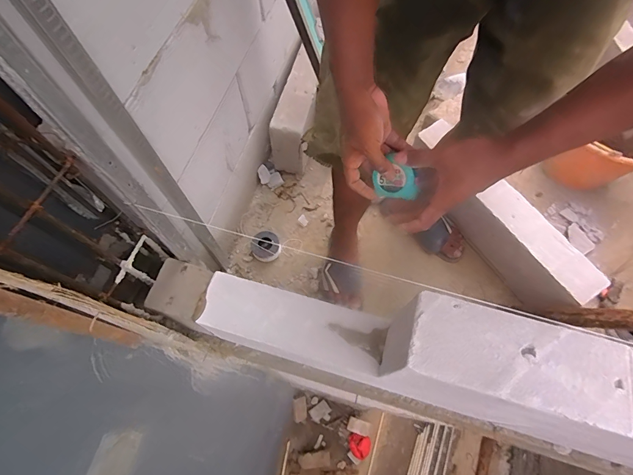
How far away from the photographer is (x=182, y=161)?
698 mm

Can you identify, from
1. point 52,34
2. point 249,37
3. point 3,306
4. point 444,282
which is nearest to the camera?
point 52,34

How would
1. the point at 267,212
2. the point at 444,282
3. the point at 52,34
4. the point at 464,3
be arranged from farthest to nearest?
the point at 267,212 > the point at 444,282 > the point at 464,3 > the point at 52,34

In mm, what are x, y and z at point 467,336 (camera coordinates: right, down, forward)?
(181, 119, 416)

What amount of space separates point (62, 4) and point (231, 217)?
0.683 metres

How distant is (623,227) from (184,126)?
1.383 metres

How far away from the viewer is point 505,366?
40.0 centimetres

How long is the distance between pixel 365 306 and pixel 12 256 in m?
0.780

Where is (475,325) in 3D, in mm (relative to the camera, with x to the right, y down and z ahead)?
(193, 107, 421)

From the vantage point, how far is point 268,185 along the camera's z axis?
118.8 centimetres

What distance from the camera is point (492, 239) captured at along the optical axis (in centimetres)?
99.0

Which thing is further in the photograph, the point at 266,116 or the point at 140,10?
the point at 266,116

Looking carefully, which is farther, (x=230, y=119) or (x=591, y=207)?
(x=591, y=207)

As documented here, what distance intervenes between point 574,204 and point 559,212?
78mm

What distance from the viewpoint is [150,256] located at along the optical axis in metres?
0.808

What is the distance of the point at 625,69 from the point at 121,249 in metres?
0.912

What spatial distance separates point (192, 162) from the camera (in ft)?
2.410

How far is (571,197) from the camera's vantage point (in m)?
1.189

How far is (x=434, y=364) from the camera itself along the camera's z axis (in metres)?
0.399

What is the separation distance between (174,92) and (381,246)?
2.418 feet

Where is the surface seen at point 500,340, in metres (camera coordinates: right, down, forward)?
(0.220, 0.124, 0.413)

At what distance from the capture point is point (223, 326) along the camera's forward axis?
623mm
